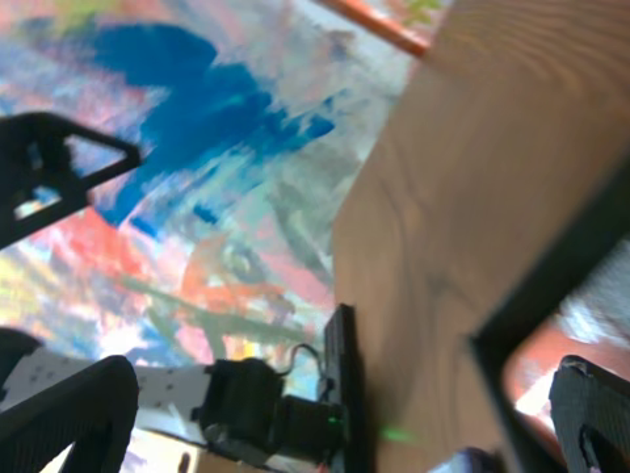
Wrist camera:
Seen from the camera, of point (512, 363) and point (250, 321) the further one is point (250, 321).
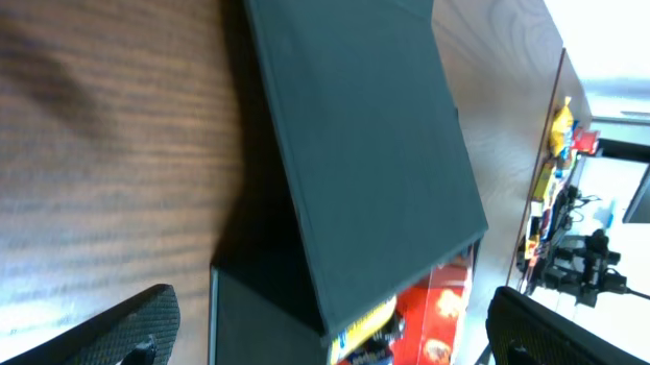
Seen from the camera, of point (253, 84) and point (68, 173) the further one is point (253, 84).
